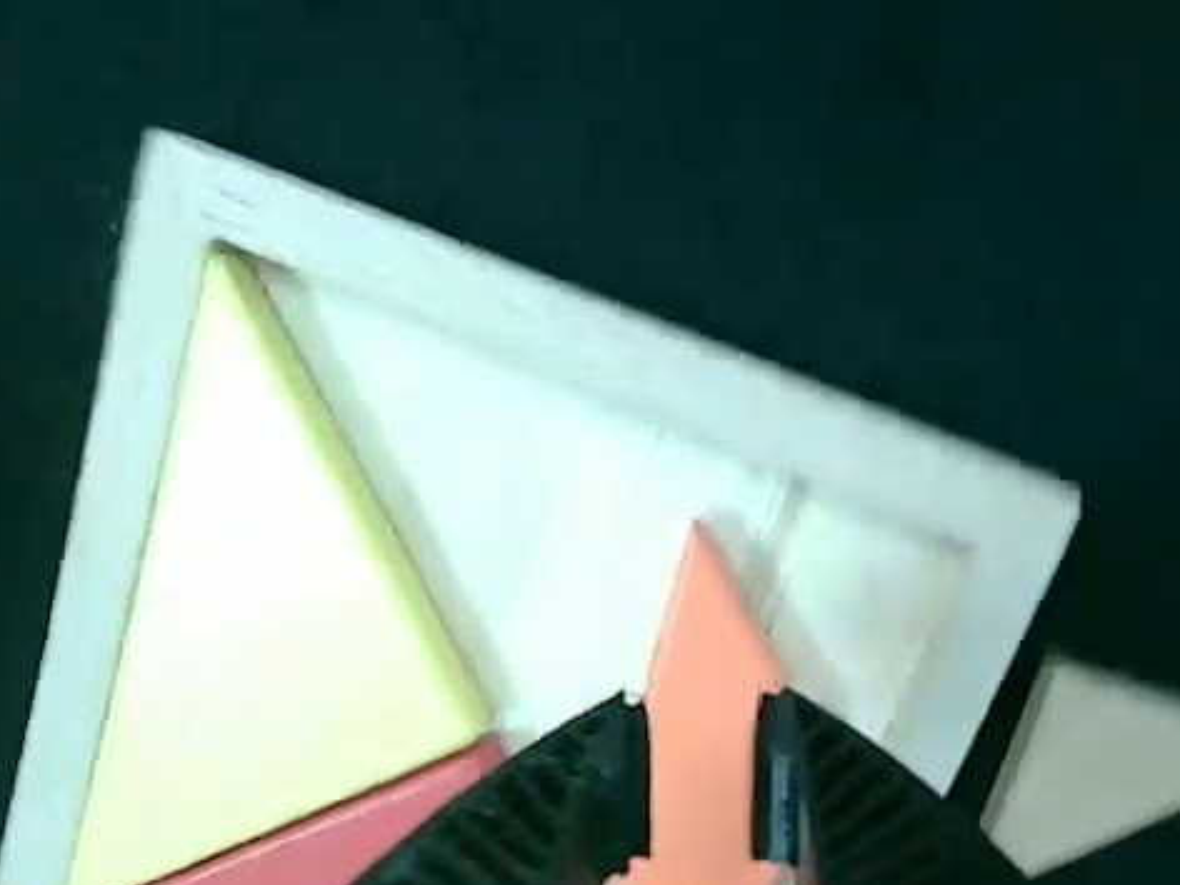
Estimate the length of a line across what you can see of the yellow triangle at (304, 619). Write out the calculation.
Real size ≈ 4.2 cm
Opposite edges: (136, 581), (457, 654)
Size in pixels = √((457 − 136)² + (654 − 581)²) = 329 px
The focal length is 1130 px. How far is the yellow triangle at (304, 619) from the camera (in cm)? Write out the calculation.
Distance = focal length × real size / size in pixels = 1130 × 4.2 / 329 = 14.4 cm
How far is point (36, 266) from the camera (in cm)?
14.3
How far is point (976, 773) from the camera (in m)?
0.16
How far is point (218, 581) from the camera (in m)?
0.15
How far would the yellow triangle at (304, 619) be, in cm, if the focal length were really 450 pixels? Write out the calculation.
Distance = focal length × real size / size in pixels = 450 × 4.2 / 329 = 5.7 cm
